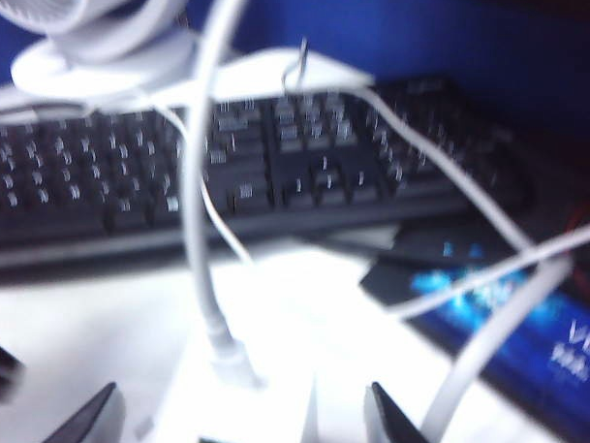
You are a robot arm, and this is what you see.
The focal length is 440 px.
Prompt: Are my finger tips less than 89 millimetres off from the keyboard at (213, 173)? Write 1 for yes and 0 for no.
Response: 0

